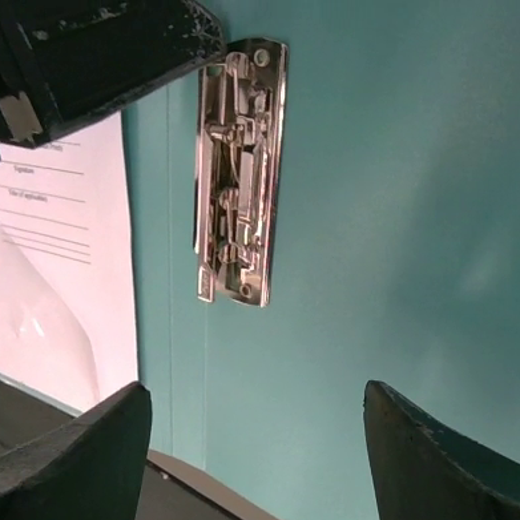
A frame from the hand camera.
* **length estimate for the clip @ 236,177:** 10 cm
